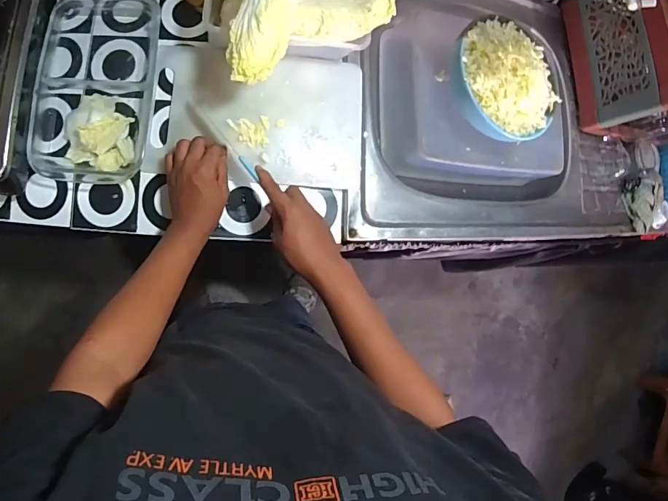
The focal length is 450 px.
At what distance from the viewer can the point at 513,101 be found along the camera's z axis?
608 mm

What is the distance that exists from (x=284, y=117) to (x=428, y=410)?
44.3 cm

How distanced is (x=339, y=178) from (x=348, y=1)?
0.26 meters

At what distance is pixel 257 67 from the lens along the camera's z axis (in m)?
0.50

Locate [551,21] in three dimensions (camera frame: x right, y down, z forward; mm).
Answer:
(508, -469, 815)

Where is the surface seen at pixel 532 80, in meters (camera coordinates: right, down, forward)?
(0.317, -0.242, 0.607)

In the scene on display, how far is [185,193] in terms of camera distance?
543mm

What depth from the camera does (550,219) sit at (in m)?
0.81

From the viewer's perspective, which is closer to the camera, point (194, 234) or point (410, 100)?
point (194, 234)

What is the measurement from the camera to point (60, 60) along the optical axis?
0.52m

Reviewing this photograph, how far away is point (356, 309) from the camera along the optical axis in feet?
1.68

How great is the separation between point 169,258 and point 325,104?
0.33 m

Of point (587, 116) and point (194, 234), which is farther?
point (587, 116)

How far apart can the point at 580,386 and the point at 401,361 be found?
6.729 ft

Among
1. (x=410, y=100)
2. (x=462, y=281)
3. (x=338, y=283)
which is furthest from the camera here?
(x=462, y=281)

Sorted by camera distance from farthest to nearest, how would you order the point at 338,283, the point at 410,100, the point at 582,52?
the point at 582,52
the point at 410,100
the point at 338,283

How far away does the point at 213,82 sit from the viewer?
61.6cm

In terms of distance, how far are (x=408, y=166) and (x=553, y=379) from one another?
5.681 ft

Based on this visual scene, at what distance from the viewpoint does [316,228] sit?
1.852 feet

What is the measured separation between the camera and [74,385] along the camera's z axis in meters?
0.32

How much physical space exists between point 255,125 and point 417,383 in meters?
0.41

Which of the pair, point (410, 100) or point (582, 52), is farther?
point (582, 52)

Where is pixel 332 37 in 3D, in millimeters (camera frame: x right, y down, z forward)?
(4, -284, 554)
